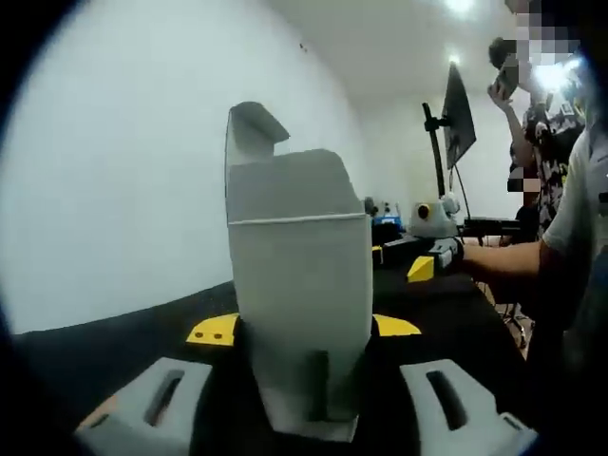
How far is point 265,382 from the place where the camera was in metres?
0.08

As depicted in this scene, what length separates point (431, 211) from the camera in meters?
0.28

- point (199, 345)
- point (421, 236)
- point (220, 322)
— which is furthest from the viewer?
point (421, 236)

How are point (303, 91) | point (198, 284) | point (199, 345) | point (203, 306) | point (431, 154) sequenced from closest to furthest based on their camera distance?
point (199, 345)
point (203, 306)
point (198, 284)
point (303, 91)
point (431, 154)

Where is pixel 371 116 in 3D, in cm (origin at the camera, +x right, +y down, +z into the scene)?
(81.8, -142.0, 221.2)

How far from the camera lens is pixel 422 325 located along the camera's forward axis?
249mm

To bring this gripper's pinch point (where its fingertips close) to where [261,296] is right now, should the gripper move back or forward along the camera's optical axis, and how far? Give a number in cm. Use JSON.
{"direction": "back", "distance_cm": 3.8}

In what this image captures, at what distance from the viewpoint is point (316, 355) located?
0.264 ft

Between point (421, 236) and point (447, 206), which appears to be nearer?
point (447, 206)

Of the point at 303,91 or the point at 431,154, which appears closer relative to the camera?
the point at 303,91

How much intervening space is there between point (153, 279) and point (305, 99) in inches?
50.09

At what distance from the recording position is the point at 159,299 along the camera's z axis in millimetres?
382

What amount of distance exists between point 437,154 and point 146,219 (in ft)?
3.67

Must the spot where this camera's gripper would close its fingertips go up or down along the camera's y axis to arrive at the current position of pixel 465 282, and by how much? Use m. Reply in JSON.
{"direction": "down", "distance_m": 0.079}

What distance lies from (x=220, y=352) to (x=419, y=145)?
8.480ft

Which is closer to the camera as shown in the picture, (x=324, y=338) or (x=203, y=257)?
(x=324, y=338)

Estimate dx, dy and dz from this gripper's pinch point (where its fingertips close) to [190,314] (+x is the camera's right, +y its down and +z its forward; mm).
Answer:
(-239, 129, 214)

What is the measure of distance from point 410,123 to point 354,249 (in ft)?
8.64

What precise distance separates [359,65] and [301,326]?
234.1 cm

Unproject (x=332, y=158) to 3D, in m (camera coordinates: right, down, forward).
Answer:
(0.010, -0.028, 0.079)

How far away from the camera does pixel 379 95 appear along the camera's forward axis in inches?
83.13

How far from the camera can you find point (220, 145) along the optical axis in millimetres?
587

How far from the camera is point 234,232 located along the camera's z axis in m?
0.09

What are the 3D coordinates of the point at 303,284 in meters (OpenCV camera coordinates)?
(-0.002, 0.024, 0.082)

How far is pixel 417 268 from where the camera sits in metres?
0.21

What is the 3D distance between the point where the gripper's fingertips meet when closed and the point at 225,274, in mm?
538

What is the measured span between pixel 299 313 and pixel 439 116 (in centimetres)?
277.9
